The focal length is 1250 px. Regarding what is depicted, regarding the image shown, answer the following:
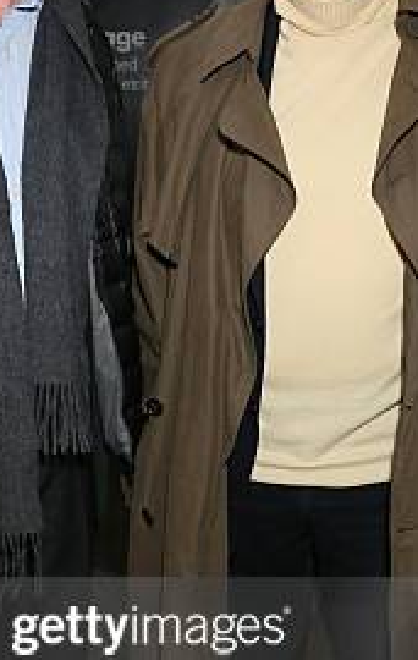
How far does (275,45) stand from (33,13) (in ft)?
1.05

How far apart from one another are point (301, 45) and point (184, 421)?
0.49 metres

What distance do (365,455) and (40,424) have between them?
0.41m

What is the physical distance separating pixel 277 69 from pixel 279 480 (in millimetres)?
518

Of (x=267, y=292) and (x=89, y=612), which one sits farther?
(x=89, y=612)

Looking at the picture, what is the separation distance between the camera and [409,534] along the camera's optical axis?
156 centimetres

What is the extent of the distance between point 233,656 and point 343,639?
6.0 inches

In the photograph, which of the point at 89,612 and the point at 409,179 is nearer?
the point at 409,179

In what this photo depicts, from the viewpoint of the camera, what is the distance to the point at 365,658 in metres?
1.69

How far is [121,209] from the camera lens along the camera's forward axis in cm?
170

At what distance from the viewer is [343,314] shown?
1528 mm

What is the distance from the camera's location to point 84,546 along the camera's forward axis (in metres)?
1.75

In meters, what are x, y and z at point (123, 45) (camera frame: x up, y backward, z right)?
(1.17, -5.21, -0.36)

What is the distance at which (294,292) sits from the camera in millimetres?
1529

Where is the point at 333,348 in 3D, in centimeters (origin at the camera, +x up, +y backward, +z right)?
(-2, -154, 15)

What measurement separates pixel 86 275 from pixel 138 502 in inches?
12.6

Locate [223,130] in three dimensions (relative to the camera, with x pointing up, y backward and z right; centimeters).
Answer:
(24, -155, 2)

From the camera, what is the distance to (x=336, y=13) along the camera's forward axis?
156 centimetres

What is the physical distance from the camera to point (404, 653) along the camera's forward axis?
1606 mm

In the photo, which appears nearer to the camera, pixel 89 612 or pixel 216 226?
pixel 216 226

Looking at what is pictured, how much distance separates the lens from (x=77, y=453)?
1.64 m
